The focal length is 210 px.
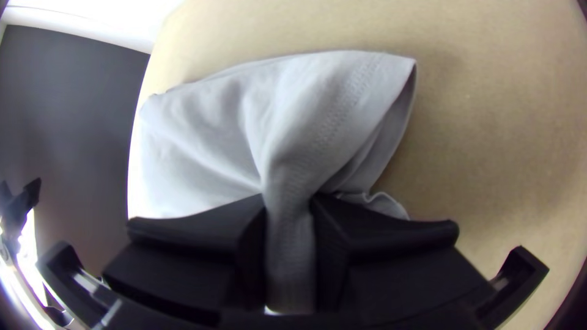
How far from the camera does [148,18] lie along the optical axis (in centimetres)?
45.5

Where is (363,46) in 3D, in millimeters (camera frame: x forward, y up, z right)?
(106, 53, 40)

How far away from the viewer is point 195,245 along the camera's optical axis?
0.117 feet

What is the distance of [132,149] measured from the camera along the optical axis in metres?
0.418

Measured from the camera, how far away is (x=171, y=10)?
37.0 cm

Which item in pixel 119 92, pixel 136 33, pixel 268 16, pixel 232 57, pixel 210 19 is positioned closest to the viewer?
pixel 268 16

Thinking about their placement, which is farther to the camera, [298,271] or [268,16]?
[268,16]

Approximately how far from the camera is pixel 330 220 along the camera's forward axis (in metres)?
0.061

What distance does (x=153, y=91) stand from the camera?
33.0 centimetres

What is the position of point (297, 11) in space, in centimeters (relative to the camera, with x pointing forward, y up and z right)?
(13.7, 9.6, 0.4)

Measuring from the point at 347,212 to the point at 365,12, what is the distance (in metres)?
0.113

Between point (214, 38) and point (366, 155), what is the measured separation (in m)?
0.205

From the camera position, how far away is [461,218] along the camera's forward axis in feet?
0.226

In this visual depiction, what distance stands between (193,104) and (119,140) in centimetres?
150.2

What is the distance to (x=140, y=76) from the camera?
1140 mm

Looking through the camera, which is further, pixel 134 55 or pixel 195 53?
pixel 134 55

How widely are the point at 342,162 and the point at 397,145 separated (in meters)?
0.028

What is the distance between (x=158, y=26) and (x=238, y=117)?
672 mm

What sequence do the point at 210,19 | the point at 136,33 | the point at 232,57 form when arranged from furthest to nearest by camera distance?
1. the point at 136,33
2. the point at 210,19
3. the point at 232,57

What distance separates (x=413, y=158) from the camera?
0.287 ft

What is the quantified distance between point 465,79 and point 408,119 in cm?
3.8

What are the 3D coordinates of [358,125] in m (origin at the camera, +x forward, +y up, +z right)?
(0.086, 0.006, 0.028)
